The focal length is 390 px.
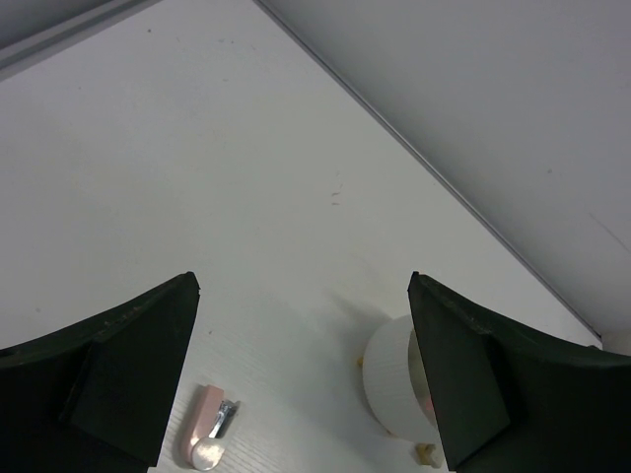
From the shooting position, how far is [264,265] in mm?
454

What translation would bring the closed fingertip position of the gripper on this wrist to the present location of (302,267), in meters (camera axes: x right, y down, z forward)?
(-0.015, 0.019, 0.334)

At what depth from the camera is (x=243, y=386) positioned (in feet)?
1.265

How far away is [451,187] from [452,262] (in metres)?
0.176

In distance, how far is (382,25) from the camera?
2.129 ft

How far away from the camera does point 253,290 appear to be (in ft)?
1.423

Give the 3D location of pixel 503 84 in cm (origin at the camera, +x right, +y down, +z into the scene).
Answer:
(31.0, -25.8, 64.5)

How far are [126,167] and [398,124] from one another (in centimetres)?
53.0

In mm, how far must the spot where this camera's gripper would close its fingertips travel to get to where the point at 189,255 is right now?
289

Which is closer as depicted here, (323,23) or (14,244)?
(14,244)

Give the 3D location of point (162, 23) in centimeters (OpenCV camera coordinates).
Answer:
(-21.0, -28.5, 51.0)

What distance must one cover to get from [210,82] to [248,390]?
393 millimetres

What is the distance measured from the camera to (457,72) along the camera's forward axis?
658 mm

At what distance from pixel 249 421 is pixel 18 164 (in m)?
0.324

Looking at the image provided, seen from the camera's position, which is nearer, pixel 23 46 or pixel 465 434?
pixel 465 434

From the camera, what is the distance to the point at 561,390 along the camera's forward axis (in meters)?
0.057

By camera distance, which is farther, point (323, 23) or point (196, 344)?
point (323, 23)

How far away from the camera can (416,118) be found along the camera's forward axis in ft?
2.440

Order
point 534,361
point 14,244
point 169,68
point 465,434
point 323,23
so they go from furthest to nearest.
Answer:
1. point 323,23
2. point 169,68
3. point 14,244
4. point 465,434
5. point 534,361

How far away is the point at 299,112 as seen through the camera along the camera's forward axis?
1.947 feet

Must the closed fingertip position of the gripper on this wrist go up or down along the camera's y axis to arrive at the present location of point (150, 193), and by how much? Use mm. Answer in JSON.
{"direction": "up", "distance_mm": 65}

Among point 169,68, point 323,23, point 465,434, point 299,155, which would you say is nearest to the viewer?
point 465,434

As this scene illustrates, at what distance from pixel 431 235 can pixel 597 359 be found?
611mm

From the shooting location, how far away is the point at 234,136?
50.3 centimetres

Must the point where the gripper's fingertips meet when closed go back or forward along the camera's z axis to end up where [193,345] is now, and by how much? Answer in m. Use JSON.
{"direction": "forward", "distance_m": 0.225}

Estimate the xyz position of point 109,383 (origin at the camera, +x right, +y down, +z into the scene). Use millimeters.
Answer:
(-48, 34, 88)

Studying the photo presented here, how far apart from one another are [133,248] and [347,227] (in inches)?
11.25
